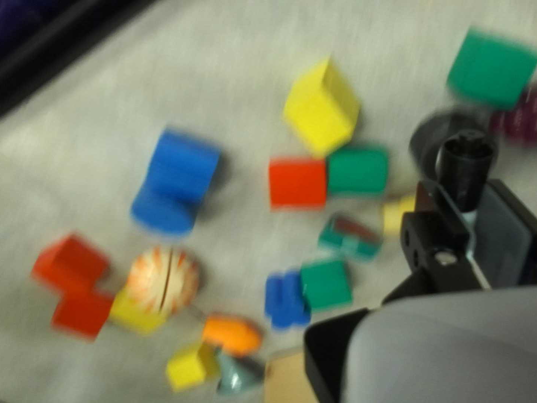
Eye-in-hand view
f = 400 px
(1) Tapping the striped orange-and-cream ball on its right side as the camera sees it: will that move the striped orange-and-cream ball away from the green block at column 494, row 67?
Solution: Yes
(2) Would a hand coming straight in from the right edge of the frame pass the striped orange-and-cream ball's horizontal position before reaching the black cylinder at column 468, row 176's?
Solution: No
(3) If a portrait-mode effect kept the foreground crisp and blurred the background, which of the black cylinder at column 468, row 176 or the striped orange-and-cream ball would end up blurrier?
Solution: The striped orange-and-cream ball
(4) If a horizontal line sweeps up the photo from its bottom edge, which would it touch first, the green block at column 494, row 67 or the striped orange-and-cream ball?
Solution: The striped orange-and-cream ball
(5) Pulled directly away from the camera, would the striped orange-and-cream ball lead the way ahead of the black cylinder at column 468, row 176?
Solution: Yes
